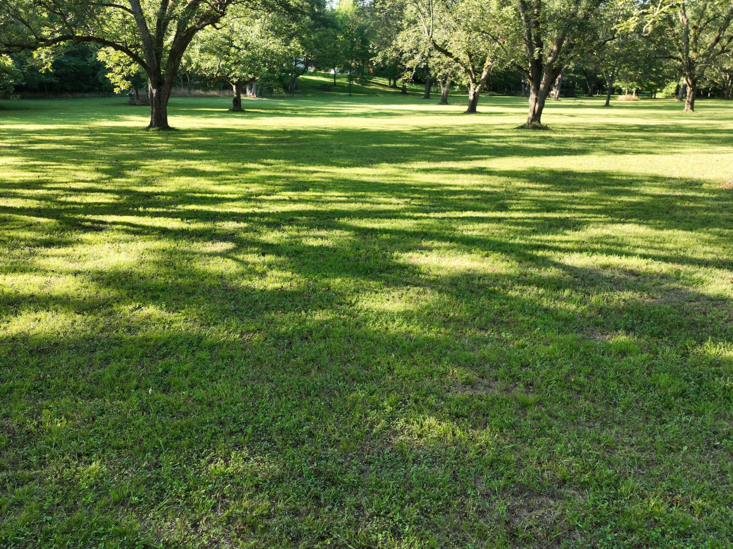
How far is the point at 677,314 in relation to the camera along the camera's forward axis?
4559 mm

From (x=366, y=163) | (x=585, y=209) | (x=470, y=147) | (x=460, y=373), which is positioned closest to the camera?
(x=460, y=373)

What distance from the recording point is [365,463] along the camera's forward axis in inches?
109

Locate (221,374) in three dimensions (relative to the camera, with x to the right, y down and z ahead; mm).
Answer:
(-1003, 687, 3512)

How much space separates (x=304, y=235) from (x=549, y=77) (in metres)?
17.7

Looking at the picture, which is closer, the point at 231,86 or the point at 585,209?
the point at 585,209

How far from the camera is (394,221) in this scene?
7350 millimetres

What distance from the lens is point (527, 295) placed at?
495cm

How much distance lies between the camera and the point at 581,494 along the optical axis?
2.59m

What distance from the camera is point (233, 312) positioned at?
14.6ft

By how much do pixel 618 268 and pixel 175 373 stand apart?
4.65m

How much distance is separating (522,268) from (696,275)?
177 centimetres

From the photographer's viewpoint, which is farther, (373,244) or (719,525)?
(373,244)

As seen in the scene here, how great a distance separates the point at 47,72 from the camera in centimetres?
4035

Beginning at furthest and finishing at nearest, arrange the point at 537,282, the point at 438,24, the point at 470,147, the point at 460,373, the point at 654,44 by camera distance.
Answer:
the point at 654,44
the point at 438,24
the point at 470,147
the point at 537,282
the point at 460,373

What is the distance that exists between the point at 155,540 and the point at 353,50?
6955 cm

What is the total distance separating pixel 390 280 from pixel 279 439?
257cm

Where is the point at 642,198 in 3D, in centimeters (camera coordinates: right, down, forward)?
(481, -133, 910)

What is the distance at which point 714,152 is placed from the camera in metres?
15.3

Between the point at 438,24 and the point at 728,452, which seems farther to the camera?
the point at 438,24

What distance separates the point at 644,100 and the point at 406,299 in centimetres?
6961

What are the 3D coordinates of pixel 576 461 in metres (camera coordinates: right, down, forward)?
(1.13, 1.01, 2.79)

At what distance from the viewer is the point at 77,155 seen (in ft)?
42.4
